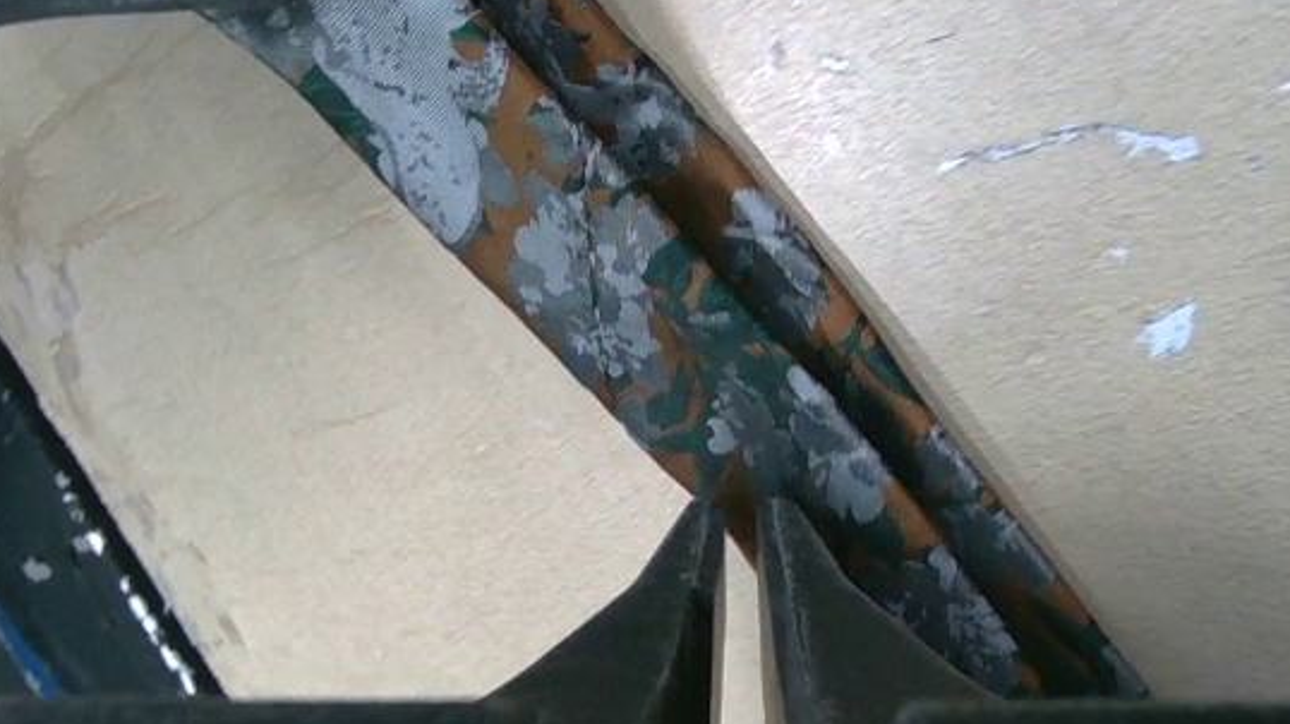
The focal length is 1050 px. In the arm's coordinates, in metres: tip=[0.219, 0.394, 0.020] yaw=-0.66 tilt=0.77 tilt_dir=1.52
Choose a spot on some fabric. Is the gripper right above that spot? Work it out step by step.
Fabric: pixel (454, 51)
Spot straight below the gripper: (773, 495)
Error right in the picture ≈ -0.038 m
Error up in the picture ≈ 0.064 m
Picture right, in the arm's axes = (cos(yaw), sin(yaw)) = (cos(-0.66), sin(-0.66)) = (0.790, -0.613)
Picture up, in the arm's axes = (-sin(yaw), cos(yaw)) = (0.613, 0.790)
Move = error right * picture right + error up * picture up = -0.038 * (0.790, -0.613) + 0.064 * (0.613, 0.790) = (0.009, 0.074) m
New position = tip + move = (0.219, 0.394) + (0.009, 0.074) = (0.228, 0.468) m
Distance to move = sqrt(0.009^2 + 0.074^2) = 0.075 m
Lined up (within 0.02 m)? 0.075 >= 0.02, so no
